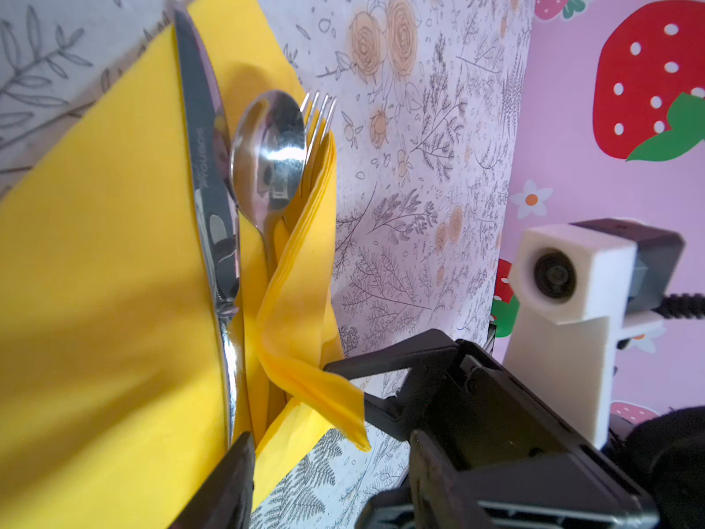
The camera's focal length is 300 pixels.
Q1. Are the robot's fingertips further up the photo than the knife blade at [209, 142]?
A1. no

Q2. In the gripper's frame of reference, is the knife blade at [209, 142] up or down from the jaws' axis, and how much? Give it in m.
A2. 0.081 m up

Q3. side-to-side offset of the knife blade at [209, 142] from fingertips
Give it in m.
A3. 0.041 m to the left

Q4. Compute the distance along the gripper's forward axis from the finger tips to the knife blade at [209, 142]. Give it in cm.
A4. 4.8 cm

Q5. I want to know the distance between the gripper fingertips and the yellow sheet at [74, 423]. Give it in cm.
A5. 7.6 cm

